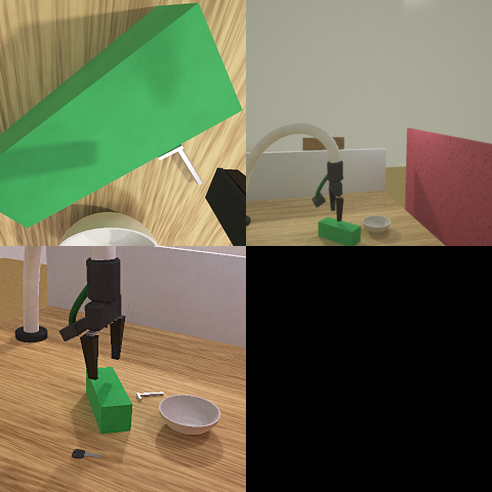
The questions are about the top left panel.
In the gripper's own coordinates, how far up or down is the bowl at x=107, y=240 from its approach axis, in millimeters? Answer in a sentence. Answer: The bowl at x=107, y=240 is 192 mm down.
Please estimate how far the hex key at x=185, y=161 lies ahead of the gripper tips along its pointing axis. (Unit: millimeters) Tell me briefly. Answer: Approx. 85 mm.
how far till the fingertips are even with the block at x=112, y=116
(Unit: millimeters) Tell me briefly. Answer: 30 mm more.
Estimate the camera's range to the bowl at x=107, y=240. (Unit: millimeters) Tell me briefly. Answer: 251 mm from the camera.
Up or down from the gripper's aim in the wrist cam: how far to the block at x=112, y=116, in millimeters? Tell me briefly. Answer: 14 mm up in the wrist view.
